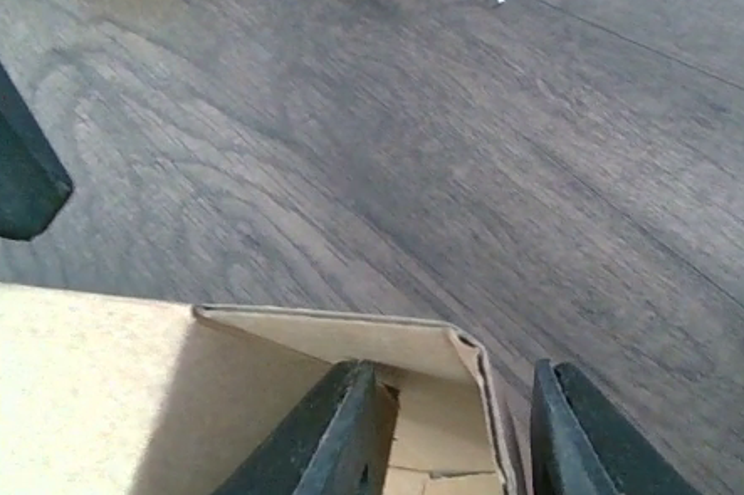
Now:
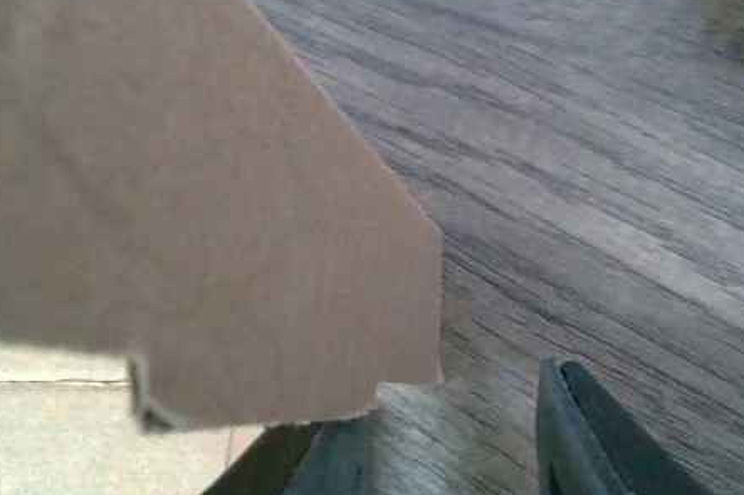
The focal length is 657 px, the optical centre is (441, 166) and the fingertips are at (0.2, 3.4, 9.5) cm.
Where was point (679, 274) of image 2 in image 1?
out of view
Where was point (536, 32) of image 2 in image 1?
[638, 399]
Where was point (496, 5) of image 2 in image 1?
[613, 365]
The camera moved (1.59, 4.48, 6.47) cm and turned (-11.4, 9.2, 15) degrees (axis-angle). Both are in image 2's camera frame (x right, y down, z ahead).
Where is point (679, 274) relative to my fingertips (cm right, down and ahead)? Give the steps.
In image 1: out of view, so can't triangulate
Estimated depth ≈ 11.7 cm
Right of the camera = (x - centre x) * depth / focal length = (679 - 441) * 11.7 / 657 = 4.2 cm
Down from the camera = (y - centre y) * depth / focal length = (274 - 166) * 11.7 / 657 = 1.9 cm
Offset = (right, down, depth) - fingertips = (4.2, 1.9, 11.7) - (0.2, 3.4, 9.5) = (4.0, -1.5, 2.2) cm
Between the fingers? no
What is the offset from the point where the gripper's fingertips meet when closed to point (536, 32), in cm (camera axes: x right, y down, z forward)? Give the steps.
In image 1: (638, 399)
Lens distortion: small
With the camera's turn undone = (638, 399) rotated by (11.4, -9.2, -15) degrees = (555, 215)
Disparity in y = 215 - 32 = 183 px
Pixels from centre = 215 - 166 = 49 px
Depth = (focal length * move down - pixels from centre * move ahead) / disparity = (657 * 4.48 - 49 * 6.47) / 183 = (2943.36 - 317.03) / 183 = 2626.33 / 183 = 14.4 cm
Right of the camera = (x - centre x) * depth / focal length = (536 - 441) * 14.4 / 657 = 2.1 cm
Down from the camera = (y - centre y) * depth / focal length = (32 - 166) * 14.4 / 657 = -2.9 cm
Offset = (right, down, depth) - fingertips = (2.1, -2.9, 14.4) - (0.2, 3.4, 9.5) = (1.9, -6.3, 4.9) cm
Between the fingers? no
